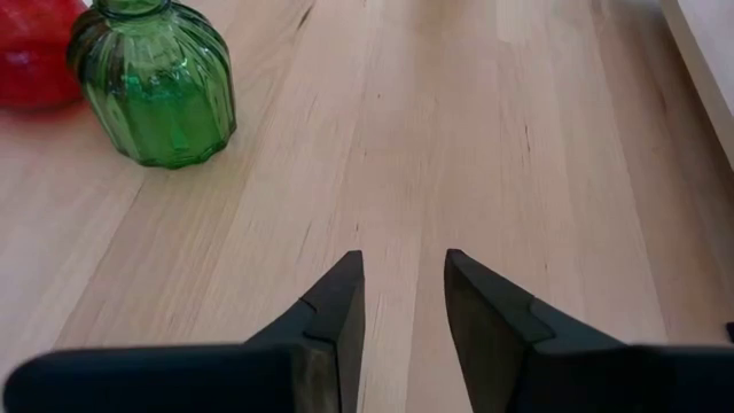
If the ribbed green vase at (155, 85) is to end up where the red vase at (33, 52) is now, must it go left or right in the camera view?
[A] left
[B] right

A

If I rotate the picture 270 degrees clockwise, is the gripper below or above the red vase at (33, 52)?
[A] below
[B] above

B

